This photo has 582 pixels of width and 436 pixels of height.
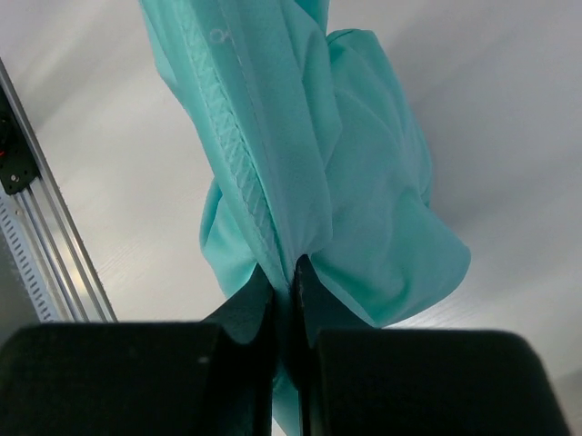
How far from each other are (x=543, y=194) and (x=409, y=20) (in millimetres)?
212

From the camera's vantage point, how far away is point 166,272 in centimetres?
45.8

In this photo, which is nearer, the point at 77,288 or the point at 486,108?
the point at 486,108

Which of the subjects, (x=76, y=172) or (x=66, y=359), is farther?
(x=76, y=172)

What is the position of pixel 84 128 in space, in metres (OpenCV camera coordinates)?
(-0.300, -0.129, 0.509)

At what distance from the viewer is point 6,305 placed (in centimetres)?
56.2

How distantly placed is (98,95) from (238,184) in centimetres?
49.4

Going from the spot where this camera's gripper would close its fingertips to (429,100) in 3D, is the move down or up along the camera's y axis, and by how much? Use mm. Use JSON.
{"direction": "up", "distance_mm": 134}

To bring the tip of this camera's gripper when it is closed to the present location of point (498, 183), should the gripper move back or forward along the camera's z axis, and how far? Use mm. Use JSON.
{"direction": "forward", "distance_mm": 180}

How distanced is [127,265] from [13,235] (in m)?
0.234

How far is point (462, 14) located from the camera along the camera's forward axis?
34.0cm

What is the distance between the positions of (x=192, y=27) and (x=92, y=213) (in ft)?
1.562

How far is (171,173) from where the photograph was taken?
455 mm

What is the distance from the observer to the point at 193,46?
0.348ft

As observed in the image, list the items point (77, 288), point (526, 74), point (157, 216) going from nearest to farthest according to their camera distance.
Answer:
1. point (526, 74)
2. point (157, 216)
3. point (77, 288)

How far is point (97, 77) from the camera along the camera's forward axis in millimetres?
500

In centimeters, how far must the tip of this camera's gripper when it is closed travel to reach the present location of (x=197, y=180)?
32.0

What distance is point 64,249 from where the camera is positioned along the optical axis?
52.1 centimetres

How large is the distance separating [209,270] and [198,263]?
1.7cm

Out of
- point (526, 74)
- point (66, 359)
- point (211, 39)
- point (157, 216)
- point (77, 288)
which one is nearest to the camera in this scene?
point (66, 359)

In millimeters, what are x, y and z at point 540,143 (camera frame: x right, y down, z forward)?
(224, -67, 318)

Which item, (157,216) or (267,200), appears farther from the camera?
(157,216)

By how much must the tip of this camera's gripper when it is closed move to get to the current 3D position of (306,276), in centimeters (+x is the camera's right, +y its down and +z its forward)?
(0.7, 0.1, -3.6)

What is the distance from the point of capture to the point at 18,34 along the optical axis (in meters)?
0.558

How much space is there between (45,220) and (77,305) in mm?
142

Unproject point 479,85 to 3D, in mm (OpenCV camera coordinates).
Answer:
(178, -125, 335)

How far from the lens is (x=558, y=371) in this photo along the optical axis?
31.2 cm
